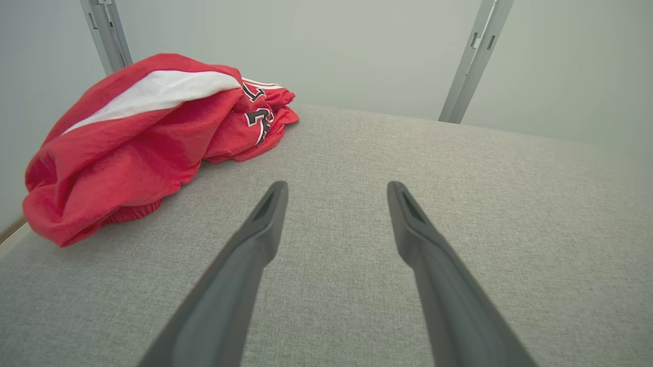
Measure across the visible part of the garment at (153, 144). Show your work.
Physical span ~ 12.0 cm
Edges: (115, 72), (178, 191)
Span in pixels = sqrt((178 - 115)**2 + (191 - 72)**2) = 135 px
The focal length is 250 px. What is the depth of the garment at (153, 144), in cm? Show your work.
Distance from the camera = focal length * physical span / span in pixels = 250 * 12.0 / 135 = 22.2 cm
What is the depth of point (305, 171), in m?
0.301
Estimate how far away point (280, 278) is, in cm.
20.0
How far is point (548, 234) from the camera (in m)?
0.253
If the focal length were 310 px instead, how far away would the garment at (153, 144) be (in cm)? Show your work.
Distance from the camera = focal length * physical span / span in pixels = 310 * 12.0 / 135 = 27.6 cm
